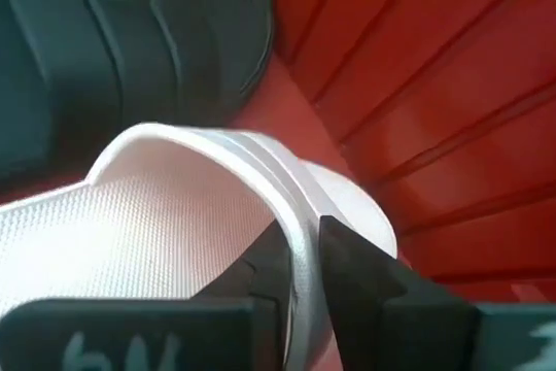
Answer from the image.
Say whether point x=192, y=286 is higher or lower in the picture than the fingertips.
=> lower
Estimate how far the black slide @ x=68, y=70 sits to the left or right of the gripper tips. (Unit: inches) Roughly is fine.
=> 3in to the left
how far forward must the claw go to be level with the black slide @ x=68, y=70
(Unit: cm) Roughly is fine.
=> 4cm
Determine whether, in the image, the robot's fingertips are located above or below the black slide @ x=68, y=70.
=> below
